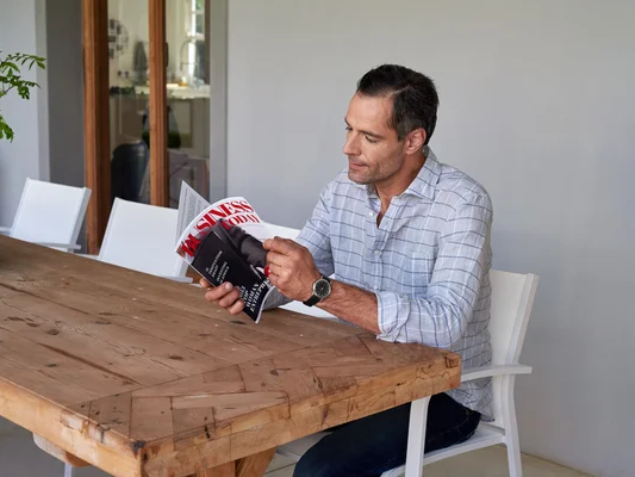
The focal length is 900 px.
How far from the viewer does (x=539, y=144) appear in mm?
3059

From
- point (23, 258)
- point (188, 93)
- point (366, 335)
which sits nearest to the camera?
point (366, 335)

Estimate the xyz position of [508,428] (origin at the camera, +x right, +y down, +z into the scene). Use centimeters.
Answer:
(45, 45, 213)

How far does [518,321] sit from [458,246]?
0.32 meters

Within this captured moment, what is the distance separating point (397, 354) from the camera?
1.73m

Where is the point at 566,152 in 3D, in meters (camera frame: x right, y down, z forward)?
(0.83, -0.29, 2.98)

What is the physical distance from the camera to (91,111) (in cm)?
555

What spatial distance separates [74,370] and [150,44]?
360cm

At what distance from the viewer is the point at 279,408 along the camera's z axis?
144 cm

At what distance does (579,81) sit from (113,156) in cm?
336

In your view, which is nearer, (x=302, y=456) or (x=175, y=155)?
(x=302, y=456)

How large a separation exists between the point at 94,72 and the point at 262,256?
4.02 m

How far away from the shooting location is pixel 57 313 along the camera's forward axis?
6.67ft

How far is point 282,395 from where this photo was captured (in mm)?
1485

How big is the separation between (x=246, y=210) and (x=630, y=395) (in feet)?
5.42

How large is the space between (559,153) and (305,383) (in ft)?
5.75

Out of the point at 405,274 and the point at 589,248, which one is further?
the point at 589,248

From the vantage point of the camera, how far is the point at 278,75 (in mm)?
4057

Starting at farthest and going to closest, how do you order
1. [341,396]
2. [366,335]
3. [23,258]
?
[23,258] > [366,335] > [341,396]

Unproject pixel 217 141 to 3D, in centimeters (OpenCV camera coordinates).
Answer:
(-49, -47, 439)

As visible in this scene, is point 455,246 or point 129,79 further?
point 129,79

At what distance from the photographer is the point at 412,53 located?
136 inches

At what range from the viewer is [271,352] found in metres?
1.75
